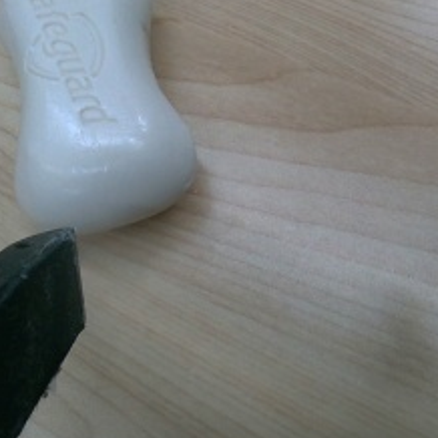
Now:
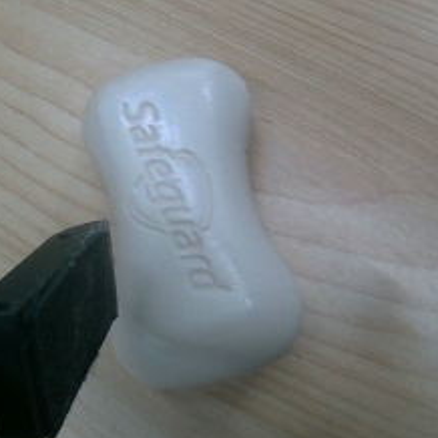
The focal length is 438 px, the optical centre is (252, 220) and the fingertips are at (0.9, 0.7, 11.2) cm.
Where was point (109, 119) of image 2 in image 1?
out of view
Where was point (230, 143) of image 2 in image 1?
[122, 12]
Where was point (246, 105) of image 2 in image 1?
out of view
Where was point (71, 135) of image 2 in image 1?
out of view
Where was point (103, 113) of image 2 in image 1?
out of view
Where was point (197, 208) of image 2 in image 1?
[88, 59]
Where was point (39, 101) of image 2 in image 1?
out of view
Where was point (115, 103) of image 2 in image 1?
out of view
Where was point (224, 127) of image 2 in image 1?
out of view
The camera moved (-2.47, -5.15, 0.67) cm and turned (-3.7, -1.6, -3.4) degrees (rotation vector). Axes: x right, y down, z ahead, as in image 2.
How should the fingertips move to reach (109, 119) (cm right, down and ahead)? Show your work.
In image 1: out of view, so can't triangulate
Depth by eye ≈ 11.9 cm
Right of the camera = (x - centre x) × depth / focal length = (109 - 252) × 11.9 / 438 = -3.9 cm
Down from the camera = (y - centre y) × depth / focal length = (119 - 220) × 11.9 / 438 = -2.7 cm
Offset = (right, down, depth) - fingertips = (-3.9, -2.7, 11.9) - (0.9, 0.7, 11.2) = (-4.8, -3.4, 0.7) cm
If I closed now, would that point be between the fingertips? no
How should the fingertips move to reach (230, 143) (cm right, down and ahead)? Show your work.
In image 1: (122, 12)
Lens distortion: small
Corrected for the turn = (122, 12) rotated by (3.7, 1.6, 3.4) degrees = (145, -29)
Shift in y = -29 - 143 = -172 px
Pixels from centre = -29 - 220 = -249 px
Depth = (focal length × move down - pixels from centre × move ahead) / shift = (438 × (-5.15) - (-249) × 0.67) / (-172) = (-2255.7 - (-166.83)) / (-172) = -2088.87 / (-172) = 12.1 cm
Right of the camera = (x - centre x) × depth / focal length = (230 - 252) × 12.1 / 438 = -0.6 cm
Down from the camera = (y - centre y) × depth / focal length = (143 - 220) × 12.1 / 438 = -2.1 cm
Offset = (right, down, depth) - fingertips = (-0.6, -2.1, 12.1) - (0.9, 0.7, 11.2) = (-1.5, -2.8, 0.9) cm
If I closed now, would that point be between the fingertips? no
